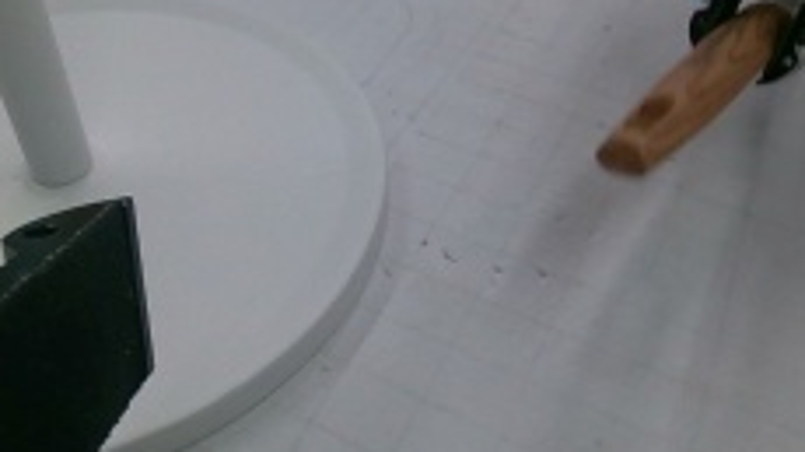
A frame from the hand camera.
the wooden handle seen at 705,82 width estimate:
2 centimeters.
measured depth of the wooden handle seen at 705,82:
24 centimeters.
